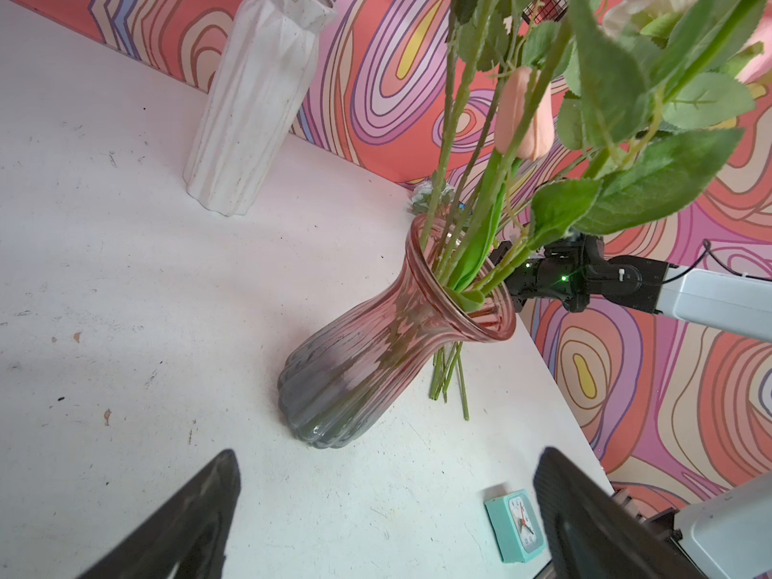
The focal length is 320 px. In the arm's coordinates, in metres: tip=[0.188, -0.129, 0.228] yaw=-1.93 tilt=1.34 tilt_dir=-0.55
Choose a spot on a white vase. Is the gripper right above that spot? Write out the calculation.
White vase: at (252, 100)
Going straight down, the gripper lands at: (176, 573)
Offset right in the picture ≈ -0.103 m (as if seen from straight overhead; perspective puts the point's pixel right of the landing spot)
Offset up in the picture ≈ 0.306 m
Picture right, in the arm's axes = (cos(yaw), sin(yaw)) = (cos(-1.93), sin(-1.93)) = (-0.352, -0.936)
Picture up, in the arm's axes = (-sin(yaw), cos(yaw)) = (0.936, -0.352)
Move = offset right * picture right + offset up * picture up = -0.103 * (-0.352, -0.936) + 0.306 * (0.936, -0.352) = (0.323, -0.011) m
Goal = tip + move = (0.188, -0.129) + (0.323, -0.011) = (0.511, -0.140) m
Length of the move = sqrt(0.323^2 + (-0.011)^2) = 0.323 m
Lined up (within 0.02 m)? 0.323 >= 0.02, so no
